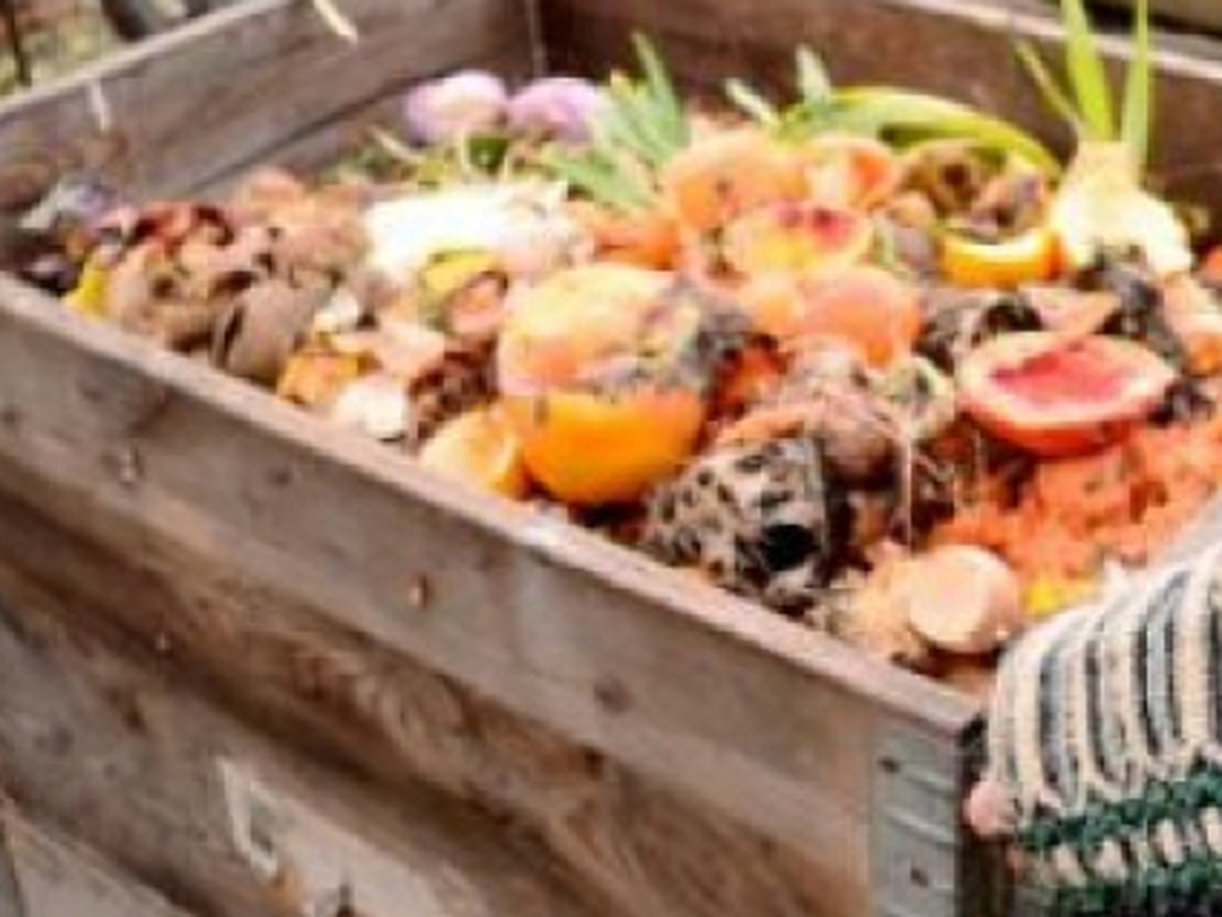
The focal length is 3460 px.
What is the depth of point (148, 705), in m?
1.60
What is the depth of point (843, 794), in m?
1.35
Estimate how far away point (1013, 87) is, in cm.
180.9
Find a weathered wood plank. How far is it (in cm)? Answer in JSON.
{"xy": [966, 56], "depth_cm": 181.5}
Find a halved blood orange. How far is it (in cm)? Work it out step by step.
Pixel: (1064, 390)
Edge pixels: (964, 390), (1177, 382)
Size in the image = √((1177 - 964)² + (390 - 382)²) = 213 px
True size ≈ 9.3 cm
Depth = focal length · true size / size in the image = 3460 · 9.3 / 213 = 151.1 cm
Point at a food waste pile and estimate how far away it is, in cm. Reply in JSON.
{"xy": [756, 327], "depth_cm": 154.7}
